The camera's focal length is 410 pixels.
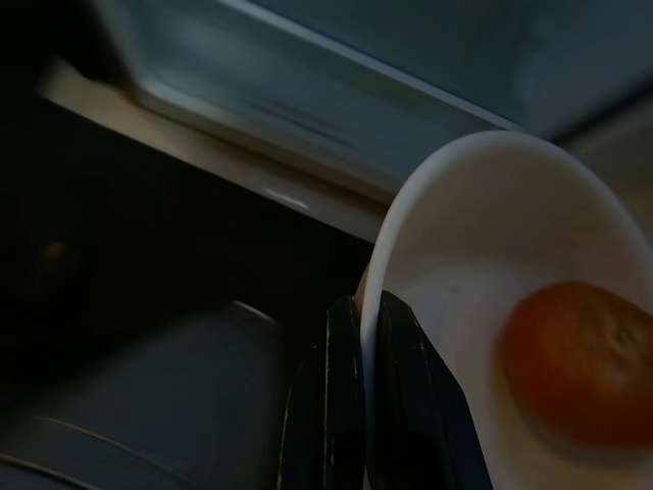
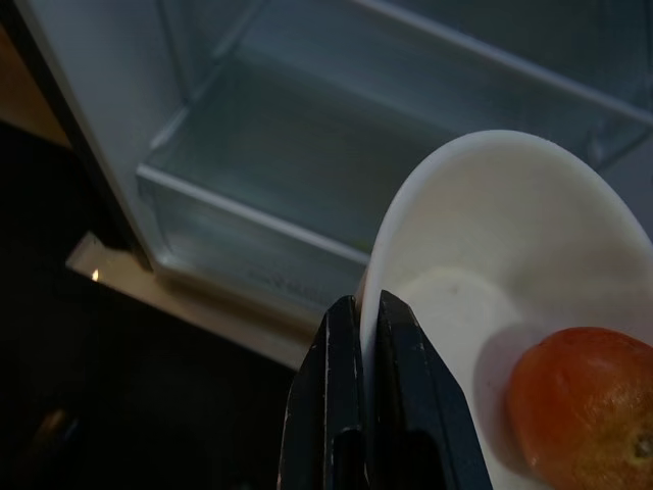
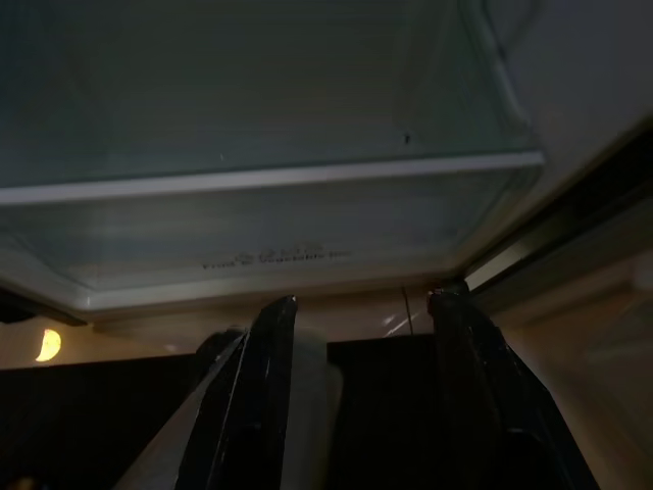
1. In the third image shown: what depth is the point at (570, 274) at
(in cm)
31.0 cm
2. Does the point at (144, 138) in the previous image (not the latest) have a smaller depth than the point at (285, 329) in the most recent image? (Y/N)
N
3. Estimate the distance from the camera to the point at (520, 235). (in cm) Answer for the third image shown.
39.6 cm
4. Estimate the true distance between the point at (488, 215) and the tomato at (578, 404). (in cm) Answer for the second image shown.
6.4 cm
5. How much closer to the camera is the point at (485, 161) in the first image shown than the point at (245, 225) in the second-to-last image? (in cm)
36.9 cm
